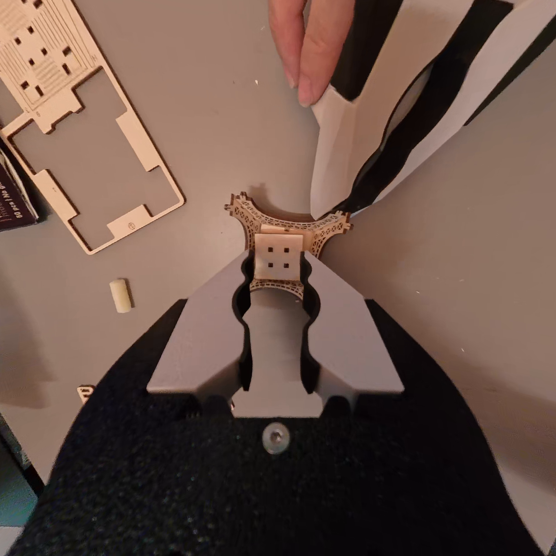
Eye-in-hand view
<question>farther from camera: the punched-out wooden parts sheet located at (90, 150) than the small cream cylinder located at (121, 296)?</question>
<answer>No</answer>
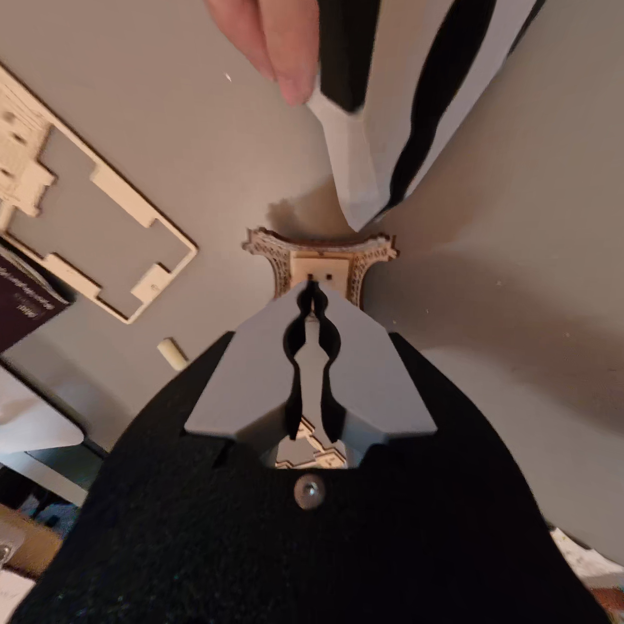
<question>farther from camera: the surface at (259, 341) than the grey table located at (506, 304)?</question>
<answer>No</answer>
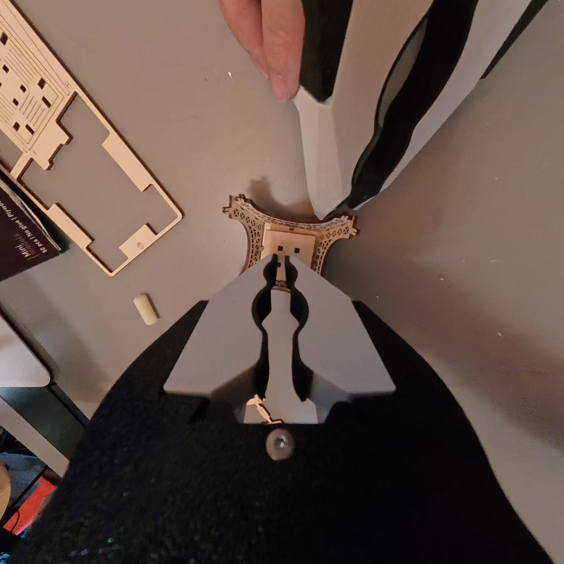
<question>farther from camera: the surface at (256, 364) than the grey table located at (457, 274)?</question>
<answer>No</answer>
